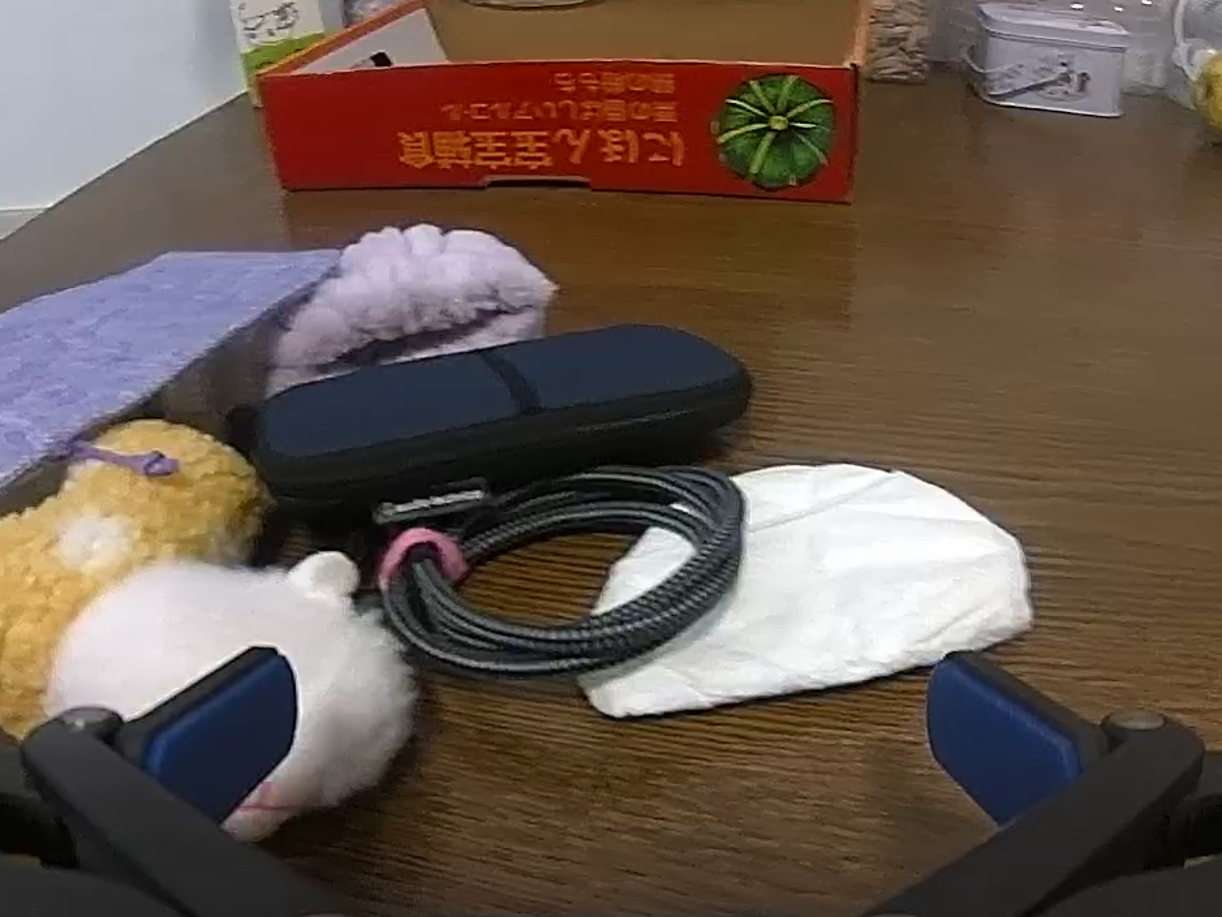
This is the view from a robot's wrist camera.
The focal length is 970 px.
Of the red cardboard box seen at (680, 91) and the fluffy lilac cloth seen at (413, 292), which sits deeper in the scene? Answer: the red cardboard box
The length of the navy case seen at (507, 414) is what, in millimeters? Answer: 138 mm
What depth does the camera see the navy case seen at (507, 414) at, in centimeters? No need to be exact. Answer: 25 cm
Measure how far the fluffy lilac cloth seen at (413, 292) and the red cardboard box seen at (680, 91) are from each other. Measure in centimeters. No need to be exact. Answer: 21 cm
